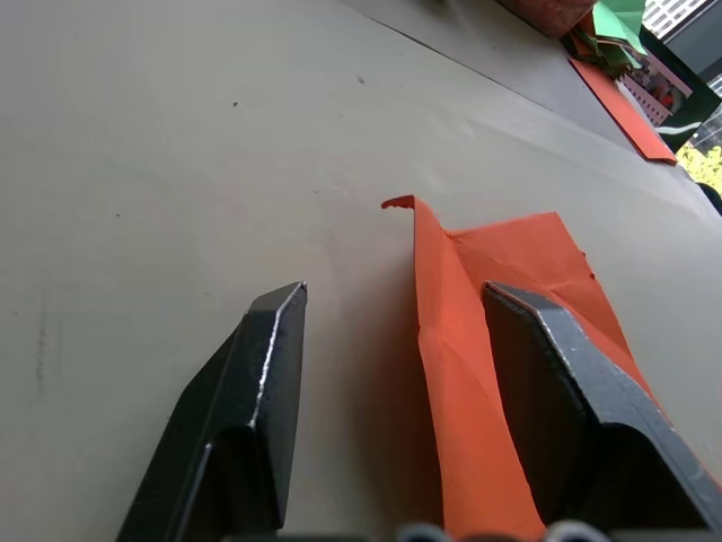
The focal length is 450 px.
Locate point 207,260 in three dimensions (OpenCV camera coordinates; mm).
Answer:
(-43, -3, 126)

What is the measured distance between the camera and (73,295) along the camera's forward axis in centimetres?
10.3

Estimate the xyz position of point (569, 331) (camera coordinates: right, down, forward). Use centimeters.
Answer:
(3.4, 1.0, 7.3)

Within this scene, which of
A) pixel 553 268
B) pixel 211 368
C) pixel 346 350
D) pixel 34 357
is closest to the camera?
pixel 211 368

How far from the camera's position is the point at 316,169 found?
0.171m

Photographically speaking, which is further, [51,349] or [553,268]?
[553,268]

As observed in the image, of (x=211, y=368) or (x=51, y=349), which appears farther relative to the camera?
(x=51, y=349)

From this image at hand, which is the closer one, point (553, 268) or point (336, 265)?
point (336, 265)

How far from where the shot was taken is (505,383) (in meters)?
0.087

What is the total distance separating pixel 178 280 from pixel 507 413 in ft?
0.285

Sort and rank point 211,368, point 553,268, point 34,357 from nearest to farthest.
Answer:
point 211,368
point 34,357
point 553,268

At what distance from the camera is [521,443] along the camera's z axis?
3.03 inches

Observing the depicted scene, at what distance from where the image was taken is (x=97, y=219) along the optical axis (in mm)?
116

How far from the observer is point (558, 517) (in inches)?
2.60

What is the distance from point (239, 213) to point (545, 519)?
11.3 centimetres

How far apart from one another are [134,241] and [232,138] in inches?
2.23

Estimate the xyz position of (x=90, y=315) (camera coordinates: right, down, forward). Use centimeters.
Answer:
(-6.2, 1.1, 10.2)

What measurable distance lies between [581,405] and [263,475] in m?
0.046

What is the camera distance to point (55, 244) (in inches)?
4.20

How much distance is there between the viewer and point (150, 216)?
124 millimetres

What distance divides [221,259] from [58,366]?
0.048 meters

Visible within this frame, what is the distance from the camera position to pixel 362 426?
0.381 feet

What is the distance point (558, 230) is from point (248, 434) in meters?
0.192
